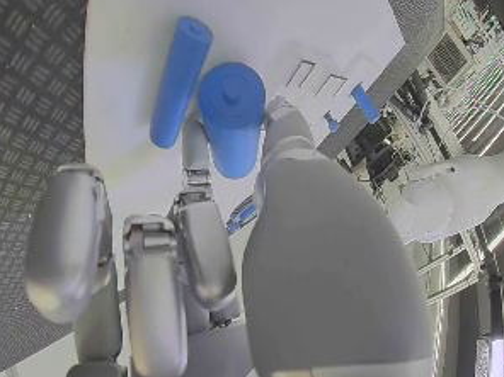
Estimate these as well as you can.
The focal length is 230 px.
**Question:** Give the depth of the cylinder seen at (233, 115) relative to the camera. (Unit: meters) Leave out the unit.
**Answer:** 0.107

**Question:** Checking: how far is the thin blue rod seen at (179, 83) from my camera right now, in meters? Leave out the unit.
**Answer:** 0.081

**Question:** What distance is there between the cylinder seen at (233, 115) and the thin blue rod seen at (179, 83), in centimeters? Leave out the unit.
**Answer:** 3.2

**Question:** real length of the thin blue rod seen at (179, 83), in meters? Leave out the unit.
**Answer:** 0.048

